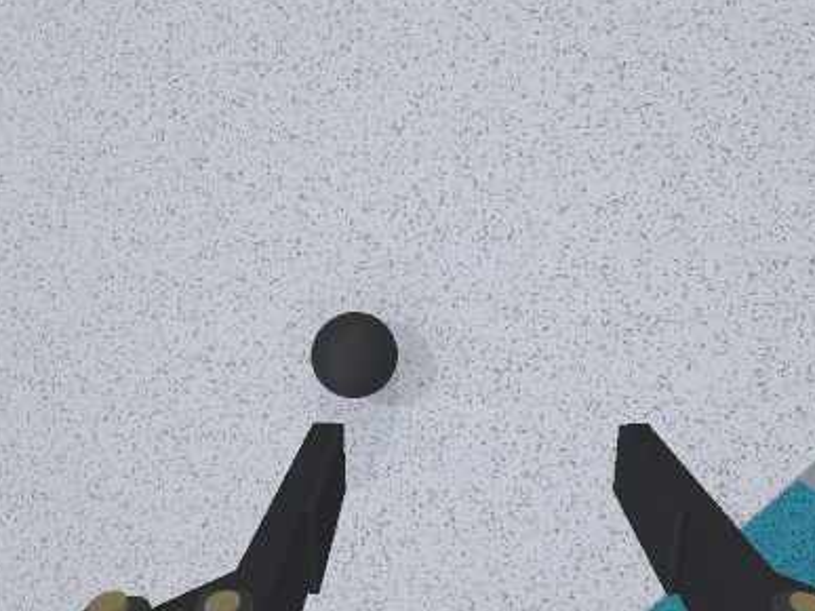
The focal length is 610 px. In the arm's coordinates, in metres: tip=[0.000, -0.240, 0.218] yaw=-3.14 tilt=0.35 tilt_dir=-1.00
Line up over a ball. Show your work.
Ball: at (354, 355)
Where the gripper would land: (515, 395)
Gap right in the image ≈ -0.065 m
Gap up in the image ≈ 0.019 m
Image right, in the arm's axes = (cos(yaw), sin(yaw)) = (cos(-3.14), sin(-3.14)) = (-1.000, -0.002)
Image up, in the arm's axes = (-sin(yaw), cos(yaw)) = (0.002, -1.000)
Move = gap right × image right + gap up × image up = -0.065 × (-1.000, -0.002) + 0.019 × (0.002, -1.000) = (0.065, -0.019) m
Target = tip + move = (0.000, -0.240) + (0.065, -0.019) = (0.065, -0.259) m
Distance to move = √(0.065² + (-0.019)²) = 0.068 m
Lined up already (within 0.02 m)? 0.068 ≥ 0.02, so no
